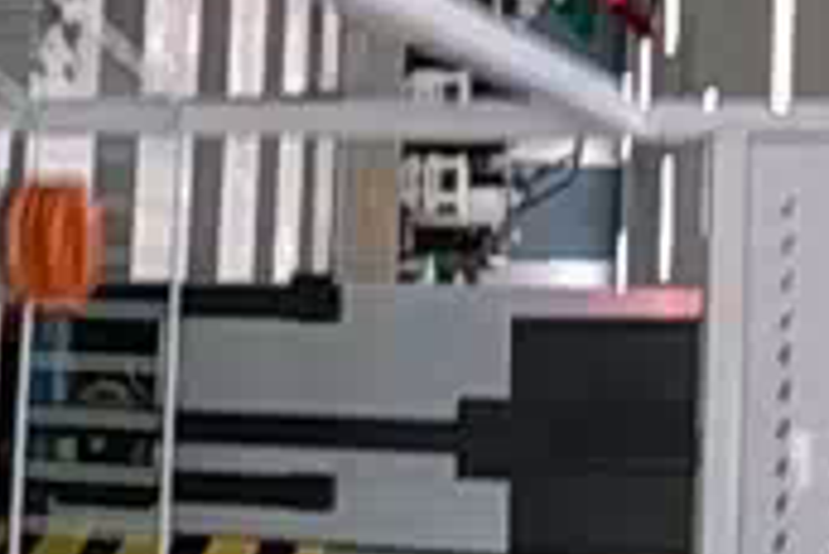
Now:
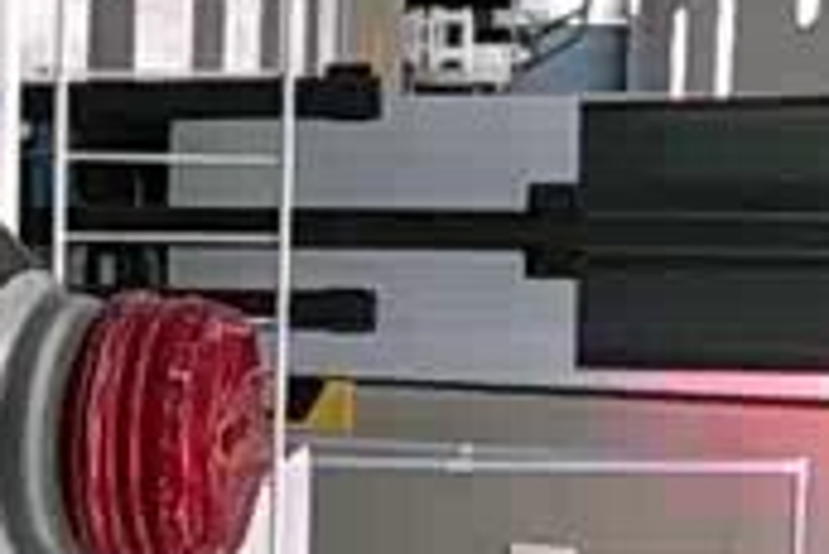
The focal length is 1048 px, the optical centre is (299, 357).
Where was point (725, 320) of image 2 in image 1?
[635, 518]
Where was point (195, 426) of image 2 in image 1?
out of view
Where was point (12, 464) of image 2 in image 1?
out of view
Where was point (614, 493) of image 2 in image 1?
out of view
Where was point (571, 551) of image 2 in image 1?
out of view
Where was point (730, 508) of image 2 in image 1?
out of view
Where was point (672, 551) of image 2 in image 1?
out of view
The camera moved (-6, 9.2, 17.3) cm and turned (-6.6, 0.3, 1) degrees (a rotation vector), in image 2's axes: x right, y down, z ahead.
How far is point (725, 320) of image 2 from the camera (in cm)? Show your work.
In image 1: (635, 518)
Lens distortion: small
Without the rotation = (635, 518) rotated by (6.6, -0.3, -1) degrees = (627, 390)
Shift in x = 627 - 725 = -98 px
Pixels from centre = 627 - 299 = 328 px
Depth = (focal length * move right - pixels from centre * move ahead) / shift = (1048 * (-6) - 328 * 17.3) / (-98) = (-6288 - 5674.4) / (-98) = -11962.4 / (-98) = 122.1 cm
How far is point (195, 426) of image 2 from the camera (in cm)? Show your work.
In image 1: out of view, so can't triangulate
Depth by eye: about 13.1 cm
